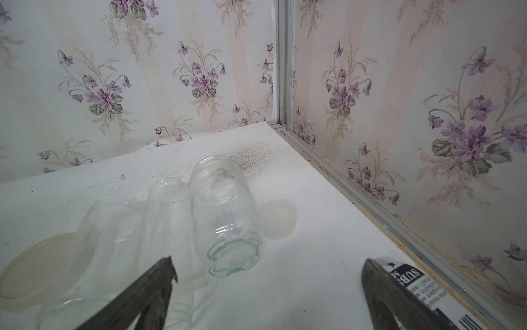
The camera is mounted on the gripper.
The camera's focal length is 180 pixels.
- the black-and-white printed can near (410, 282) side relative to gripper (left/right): right
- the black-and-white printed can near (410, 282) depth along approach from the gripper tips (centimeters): 4.3
